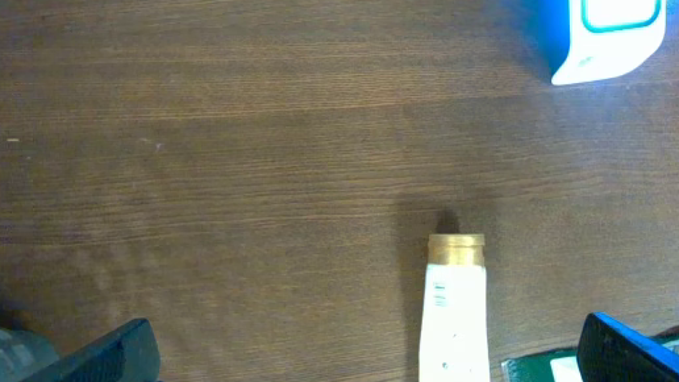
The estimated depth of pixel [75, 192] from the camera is 39.9 centimeters.
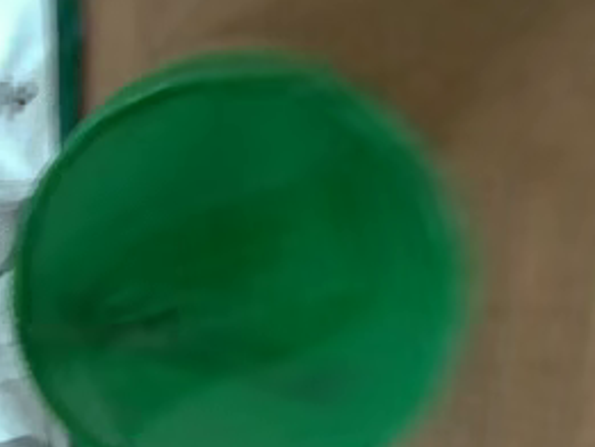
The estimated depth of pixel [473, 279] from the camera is 20.0 centimeters.
